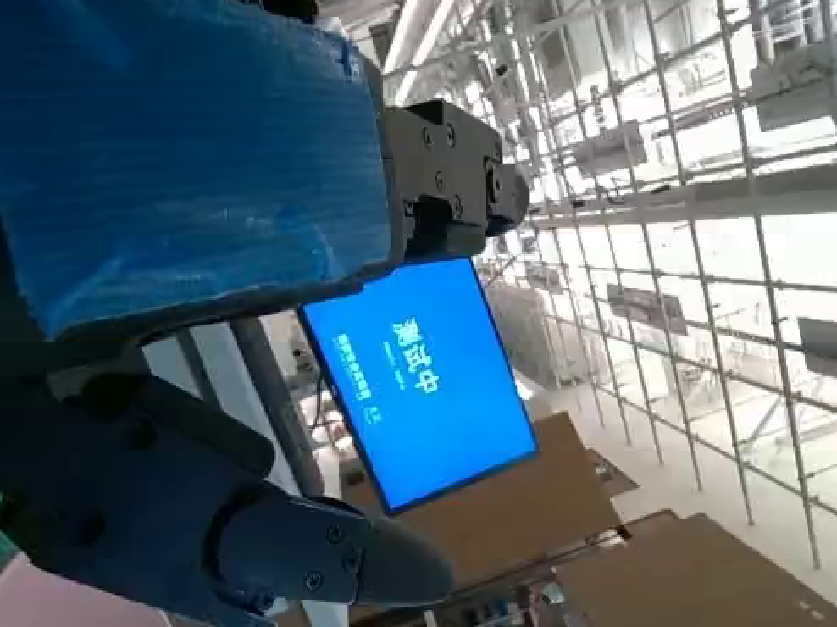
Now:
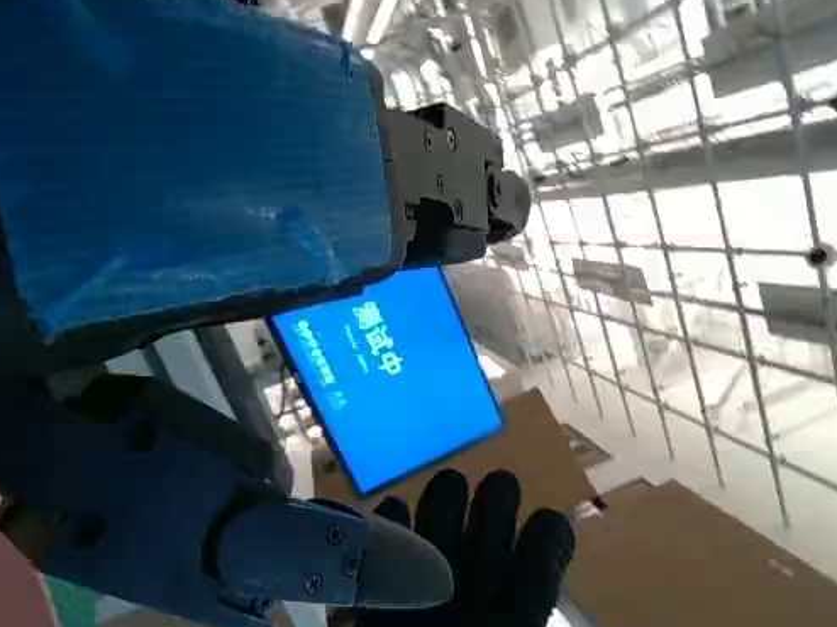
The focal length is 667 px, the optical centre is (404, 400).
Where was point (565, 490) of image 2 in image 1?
[590, 518]
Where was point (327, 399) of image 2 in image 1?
[362, 413]
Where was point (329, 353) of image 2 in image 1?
[366, 368]
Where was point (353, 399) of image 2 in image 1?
[388, 414]
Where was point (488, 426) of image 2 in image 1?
[522, 449]
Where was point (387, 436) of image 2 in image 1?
[419, 453]
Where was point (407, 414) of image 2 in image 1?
[441, 433]
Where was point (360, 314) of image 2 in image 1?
[400, 331]
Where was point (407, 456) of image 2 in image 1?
[438, 475]
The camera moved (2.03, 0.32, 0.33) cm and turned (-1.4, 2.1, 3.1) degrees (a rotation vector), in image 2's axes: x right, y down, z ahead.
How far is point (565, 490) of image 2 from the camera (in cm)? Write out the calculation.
In image 1: (590, 518)
Lens distortion: small
Without the rotation = (590, 518) rotated by (1.4, -2.1, -3.1) degrees = (569, 491)
Parallax in x = 569 - 565 = 4 px, too small to triangulate
Estimated depth: about 355.7 cm
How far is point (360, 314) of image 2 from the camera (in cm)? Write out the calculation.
In image 1: (400, 331)
Lens distortion: small
Without the rotation = (400, 331) rotated by (1.4, -2.1, -3.1) degrees = (371, 315)
Parallax in x = 371 - 360 = 11 px
Pixels from centre = 371 - 404 = -33 px
Depth = (focal length * move right - pixels from centre * move ahead) / parallax = (667 * 2.03 - (-33) * 0.33) / 11 = (1354.01 - (-10.89)) / 11 = 1364.9 / 11 = 124.1 cm
